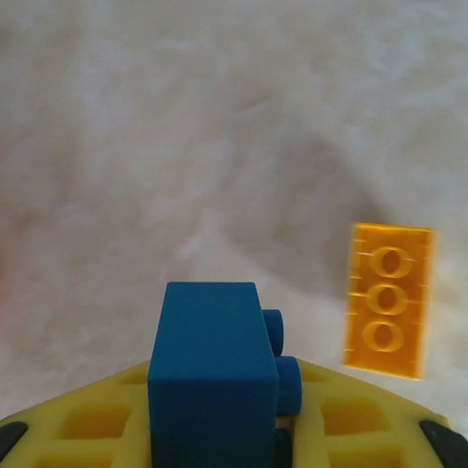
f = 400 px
> If I tell a helper to swap the orange brick at pixel x=390, y=255 with the small blue studded plastic brick at pixel x=221, y=384, in which direction would they carry the orange brick at pixel x=390, y=255 across the image, right or left?
left
> Towing the small blue studded plastic brick at pixel x=221, y=384 and the orange brick at pixel x=390, y=255 away from the lens together, is the orange brick at pixel x=390, y=255 the trailing one?
no
> If we cropped this photo down to only its left half, would the orange brick at pixel x=390, y=255 still be in it?
no
